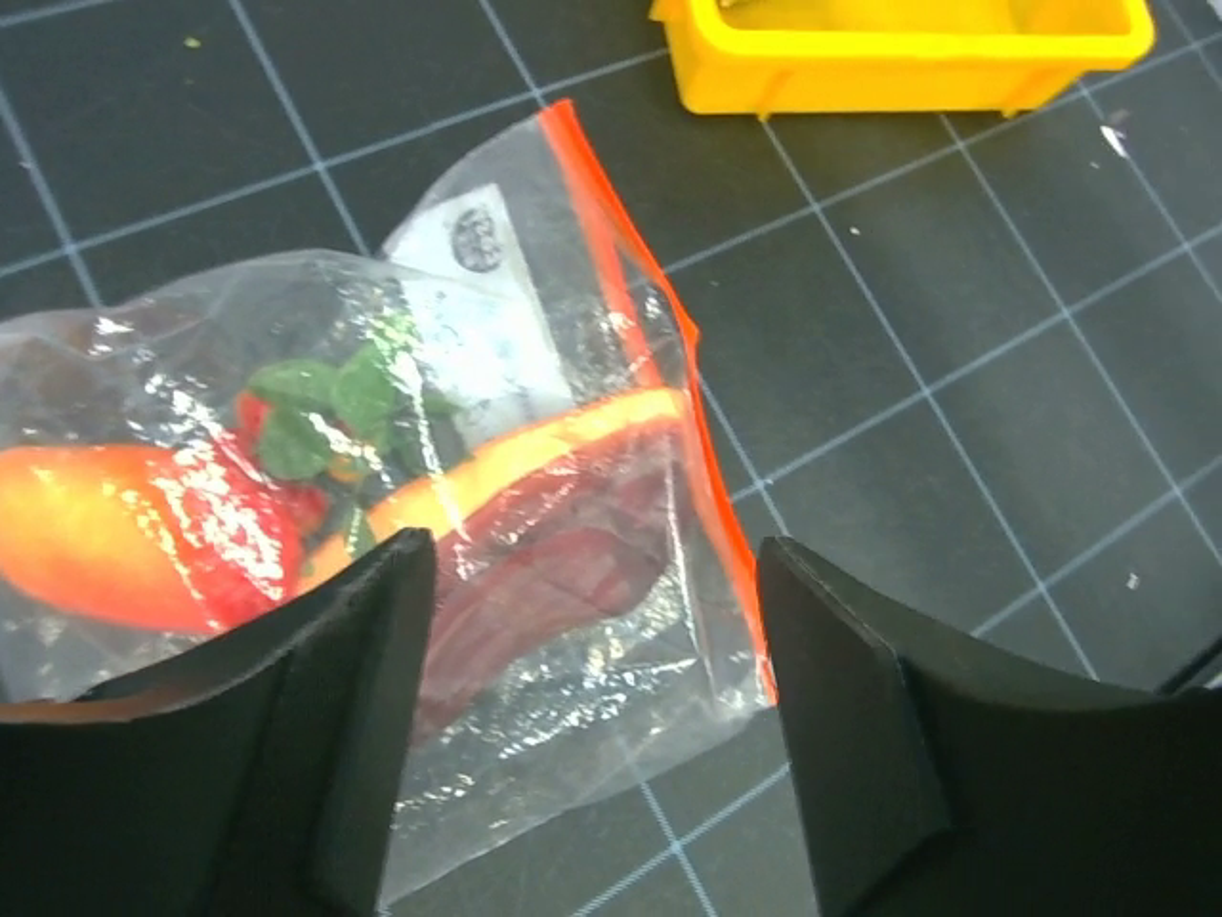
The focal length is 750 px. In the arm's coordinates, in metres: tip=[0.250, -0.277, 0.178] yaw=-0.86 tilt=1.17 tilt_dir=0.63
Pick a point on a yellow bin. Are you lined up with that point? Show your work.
Yellow bin: at (760, 58)
Going straight down, the gripper lands at: (529, 613)
Error right in the image ≈ 0.090 m
Error up in the image ≈ 0.235 m
Image right, in the arm's axes = (cos(yaw), sin(yaw)) = (cos(-0.86), sin(-0.86)) = (0.652, -0.758)
Image up, in the arm's axes = (-sin(yaw), cos(yaw)) = (0.758, 0.652)
Move = error right × image right + error up × image up = 0.090 × (0.652, -0.758) + 0.235 × (0.758, 0.652) = (0.237, 0.085) m
New position = tip + move = (0.250, -0.277) + (0.237, 0.085) = (0.487, -0.192) m
Distance to move = √(0.237² + 0.085²) = 0.252 m
Lined up (within 0.02 m)? 0.252 ≥ 0.02, so no
